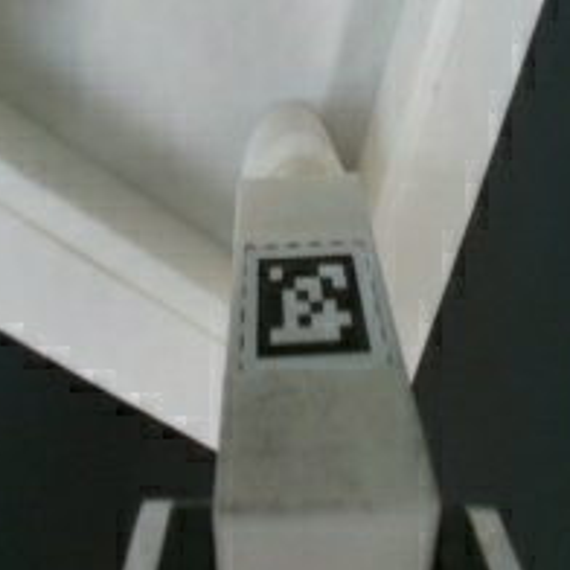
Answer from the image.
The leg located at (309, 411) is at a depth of 6.8 cm.
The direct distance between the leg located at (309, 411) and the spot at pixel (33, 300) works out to 9.4 cm.
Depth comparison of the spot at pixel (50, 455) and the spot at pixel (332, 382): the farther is the spot at pixel (50, 455).
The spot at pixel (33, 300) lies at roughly 12.7 cm from the camera.
